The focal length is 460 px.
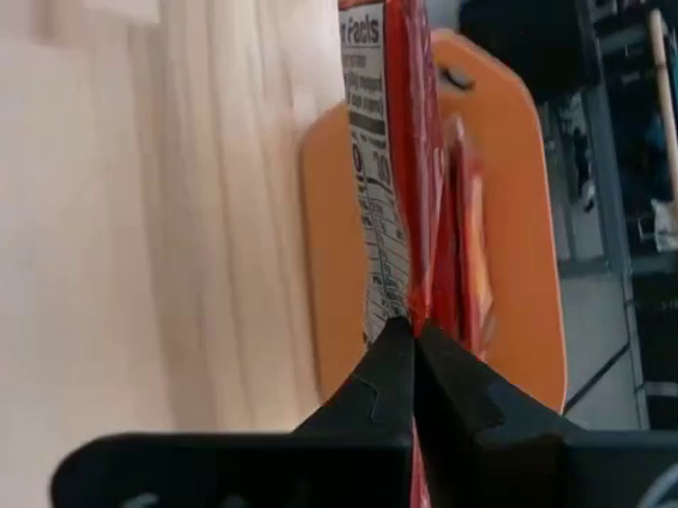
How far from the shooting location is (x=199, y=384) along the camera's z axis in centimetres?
27.1

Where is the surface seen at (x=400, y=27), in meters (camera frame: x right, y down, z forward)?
(0.014, -0.050, 0.100)

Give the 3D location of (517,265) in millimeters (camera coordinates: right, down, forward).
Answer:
(159, 11, 395)

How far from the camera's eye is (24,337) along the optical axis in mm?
216

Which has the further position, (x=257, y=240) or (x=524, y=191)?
(x=524, y=191)

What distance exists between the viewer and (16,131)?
22.7cm

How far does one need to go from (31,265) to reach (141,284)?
51mm

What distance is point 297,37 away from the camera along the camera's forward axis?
1.196ft

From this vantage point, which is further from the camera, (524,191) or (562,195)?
(562,195)

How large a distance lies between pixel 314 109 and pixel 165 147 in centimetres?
13.3

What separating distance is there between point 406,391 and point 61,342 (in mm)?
213

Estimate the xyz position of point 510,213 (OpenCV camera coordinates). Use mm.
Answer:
(153, -36, 398)

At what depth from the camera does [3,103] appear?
224mm

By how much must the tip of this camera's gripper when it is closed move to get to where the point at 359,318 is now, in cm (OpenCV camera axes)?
(-0.4, 2.4, 19.5)

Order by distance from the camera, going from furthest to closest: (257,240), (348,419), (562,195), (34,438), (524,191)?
(562,195)
(524,191)
(257,240)
(34,438)
(348,419)

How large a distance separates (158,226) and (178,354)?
0.074 meters

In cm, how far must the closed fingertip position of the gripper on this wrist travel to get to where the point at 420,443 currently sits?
2.7

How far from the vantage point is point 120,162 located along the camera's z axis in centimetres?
26.0

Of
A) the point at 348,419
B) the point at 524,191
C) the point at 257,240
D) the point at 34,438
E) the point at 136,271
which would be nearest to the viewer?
the point at 348,419

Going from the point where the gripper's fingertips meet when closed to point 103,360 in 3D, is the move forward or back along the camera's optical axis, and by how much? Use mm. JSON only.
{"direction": "forward", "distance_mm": 129}

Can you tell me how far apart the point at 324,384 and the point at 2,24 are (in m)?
0.277

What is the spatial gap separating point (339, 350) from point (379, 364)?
0.248 meters

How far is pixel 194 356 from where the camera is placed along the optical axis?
10.69 inches

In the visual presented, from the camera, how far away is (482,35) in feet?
6.757

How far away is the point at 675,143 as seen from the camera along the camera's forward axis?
1843 millimetres

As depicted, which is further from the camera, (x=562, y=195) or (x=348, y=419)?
(x=562, y=195)

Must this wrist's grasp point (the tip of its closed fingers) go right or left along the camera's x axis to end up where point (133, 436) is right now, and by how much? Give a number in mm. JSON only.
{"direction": "left", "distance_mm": 34}
